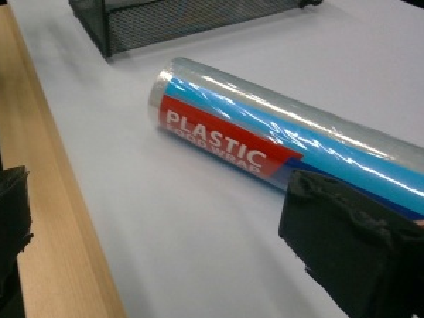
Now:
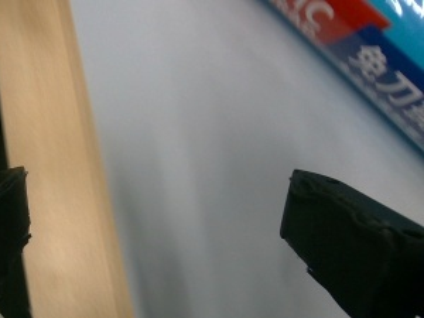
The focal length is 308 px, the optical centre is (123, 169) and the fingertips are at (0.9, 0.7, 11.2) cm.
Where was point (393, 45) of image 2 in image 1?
[312, 166]
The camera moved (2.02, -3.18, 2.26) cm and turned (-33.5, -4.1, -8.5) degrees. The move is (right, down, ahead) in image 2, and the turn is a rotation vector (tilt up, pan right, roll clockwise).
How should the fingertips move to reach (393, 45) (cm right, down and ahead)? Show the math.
Match in image 1: (312, 166)
Lens distortion: small
Corrected for the turn = (312, 166) rotated by (33.5, 4.1, 8.5) degrees = (395, -4)
Disparity in y = -4 - 45 = -49 px
Pixels from centre = -4 - 169 = -173 px
Depth = (focal length * move down - pixels from centre * move ahead) / disparity = (308 * (-3.18) - (-173) * 2.26) / (-49) = (-979.44 - (-390.98)) / (-49) = -588.46 / (-49) = 12.0 cm
Right of the camera = (x - centre x) * depth / focal length = (393 - 123) * 12.0 / 308 = 10.5 cm
Down from the camera = (y - centre y) * depth / focal length = (45 - 169) * 12.0 / 308 = -4.8 cm
Offset = (right, down, depth) - fingertips = (10.5, -4.8, 12.0) - (0.9, 0.7, 11.2) = (9.6, -5.5, 0.8) cm
Between the fingers? no
